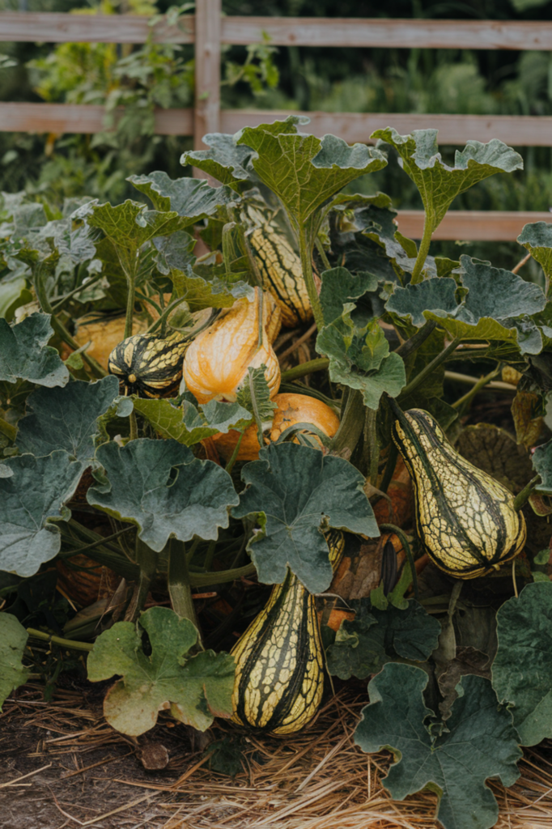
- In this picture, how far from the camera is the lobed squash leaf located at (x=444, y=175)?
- 149.9 cm.
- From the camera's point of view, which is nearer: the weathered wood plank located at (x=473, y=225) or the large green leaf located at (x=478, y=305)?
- The large green leaf.
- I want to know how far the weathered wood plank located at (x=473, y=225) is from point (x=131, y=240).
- 161.9 cm.
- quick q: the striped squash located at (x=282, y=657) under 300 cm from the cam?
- Yes.
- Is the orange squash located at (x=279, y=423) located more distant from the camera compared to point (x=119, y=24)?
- No.
